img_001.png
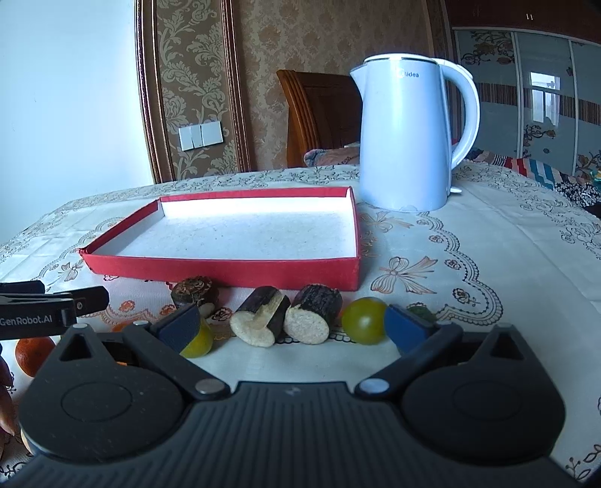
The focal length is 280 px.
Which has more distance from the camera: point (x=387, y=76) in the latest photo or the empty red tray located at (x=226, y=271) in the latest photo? point (x=387, y=76) in the latest photo
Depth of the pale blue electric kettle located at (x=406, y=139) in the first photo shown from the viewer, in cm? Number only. 35.5
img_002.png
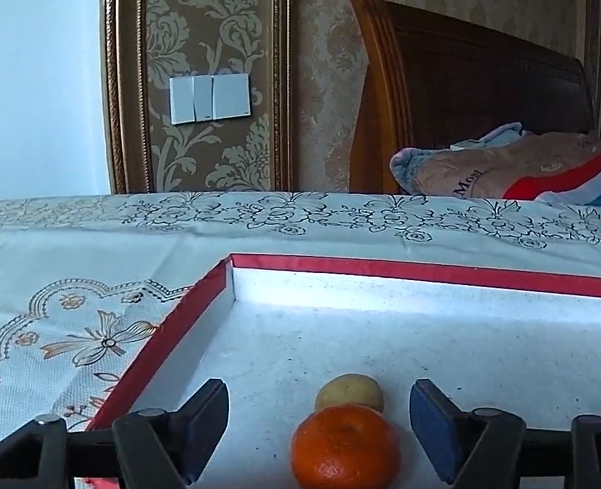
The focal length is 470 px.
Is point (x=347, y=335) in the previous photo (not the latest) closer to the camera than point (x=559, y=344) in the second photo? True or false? true
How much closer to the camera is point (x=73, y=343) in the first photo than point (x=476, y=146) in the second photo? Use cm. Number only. 123.6
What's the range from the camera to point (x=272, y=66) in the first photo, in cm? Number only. 115.1
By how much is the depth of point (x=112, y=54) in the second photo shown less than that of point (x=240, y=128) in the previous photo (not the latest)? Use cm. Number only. 36.4
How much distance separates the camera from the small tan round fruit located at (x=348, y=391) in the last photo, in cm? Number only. 20.1
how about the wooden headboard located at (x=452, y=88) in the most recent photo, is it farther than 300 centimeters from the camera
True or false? false
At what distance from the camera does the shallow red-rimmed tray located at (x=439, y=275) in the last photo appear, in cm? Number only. 30.3
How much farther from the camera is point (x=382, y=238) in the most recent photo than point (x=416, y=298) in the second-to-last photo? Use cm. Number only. 22.8
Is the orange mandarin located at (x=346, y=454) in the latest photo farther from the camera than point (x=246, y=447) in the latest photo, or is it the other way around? point (x=246, y=447) in the latest photo
